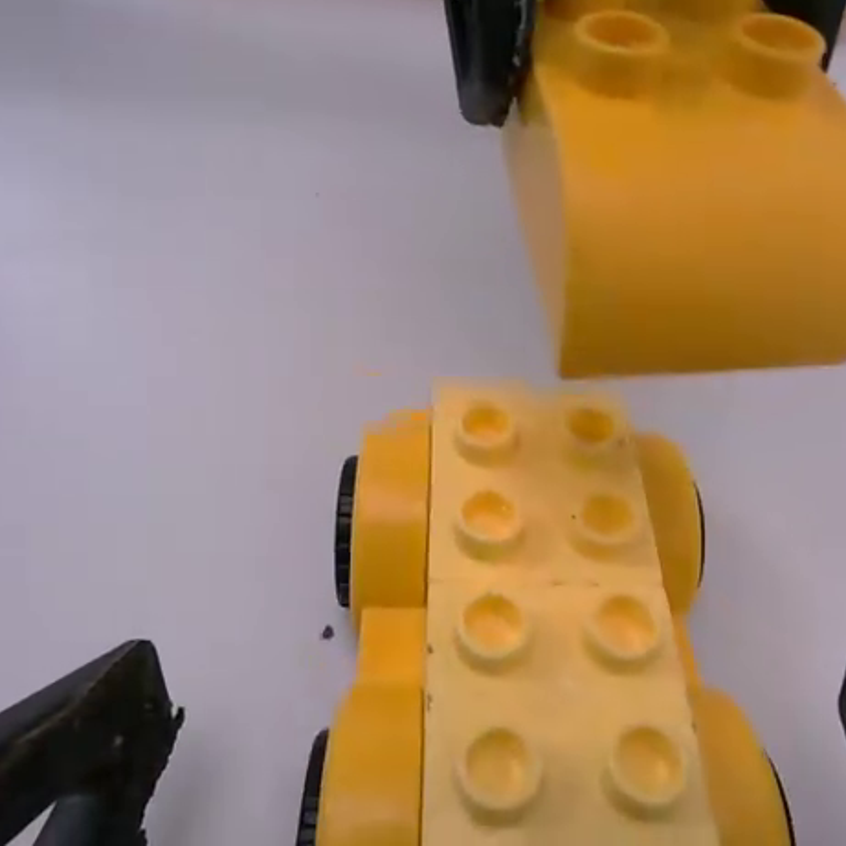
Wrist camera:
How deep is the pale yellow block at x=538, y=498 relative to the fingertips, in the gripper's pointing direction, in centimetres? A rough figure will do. Close to 2 centimetres.
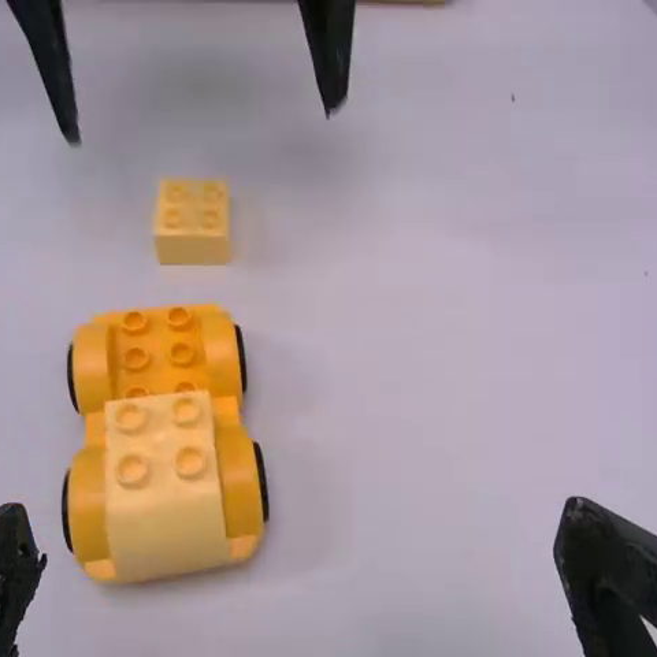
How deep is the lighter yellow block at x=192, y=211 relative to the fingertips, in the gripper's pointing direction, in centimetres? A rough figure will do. Close to 17 centimetres.
